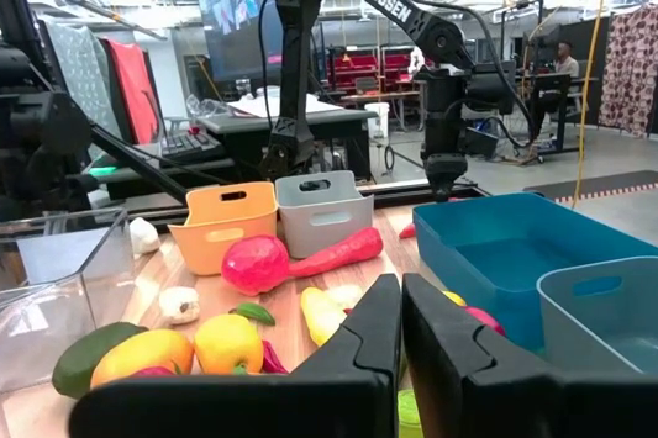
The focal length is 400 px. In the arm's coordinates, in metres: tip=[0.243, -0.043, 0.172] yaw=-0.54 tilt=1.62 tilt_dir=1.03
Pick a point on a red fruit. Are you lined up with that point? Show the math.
Red fruit: at (256, 260)
Where the gripper would land if lowered vertically: below the image
Offset right in the image: about -0.146 m
Offset up in the image: about 0.338 m
Image right, in the arm's axes = (cos(yaw), sin(yaw)) = (cos(-0.54), sin(-0.54)) = (0.858, -0.514)
Image up, in the arm's axes = (-sin(yaw), cos(yaw)) = (0.514, 0.858)
Move = offset right * image right + offset up * image up = -0.146 * (0.858, -0.514) + 0.338 * (0.514, 0.858) = (0.048, 0.365) m
Goal = tip + move = (0.243, -0.043) + (0.048, 0.365) = (0.291, 0.322) m
Length of the move = sqrt(0.048^2 + 0.365^2) = 0.368 m
Lined up (within 0.02 m)? 0.368 >= 0.02, so no
